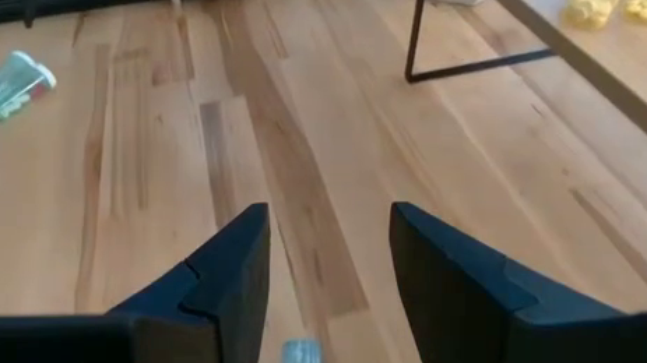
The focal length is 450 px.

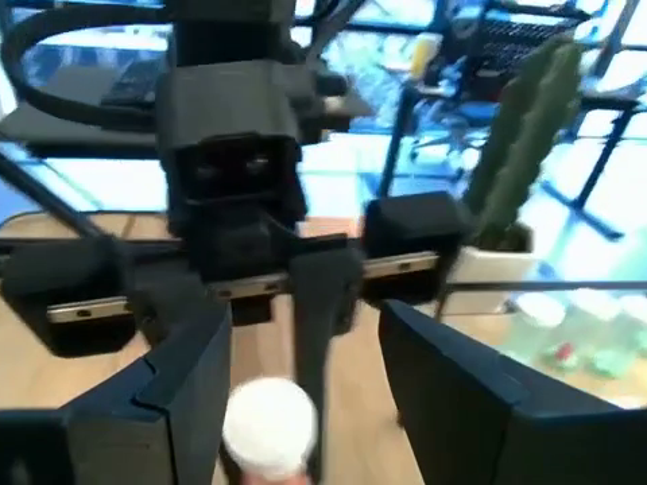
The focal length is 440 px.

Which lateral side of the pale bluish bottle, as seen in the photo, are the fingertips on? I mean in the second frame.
left

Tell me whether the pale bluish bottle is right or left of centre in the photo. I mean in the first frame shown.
left

